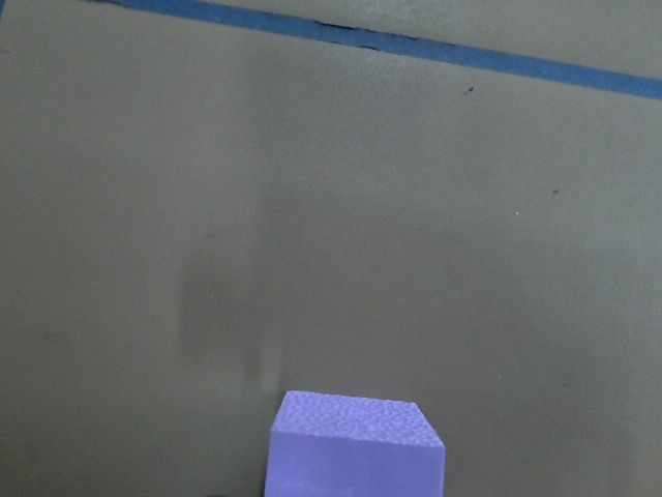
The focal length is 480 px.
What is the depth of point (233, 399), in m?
0.225
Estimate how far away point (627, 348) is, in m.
0.227
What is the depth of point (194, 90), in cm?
23.7
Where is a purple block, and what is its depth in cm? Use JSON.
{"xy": [336, 445], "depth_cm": 16.3}
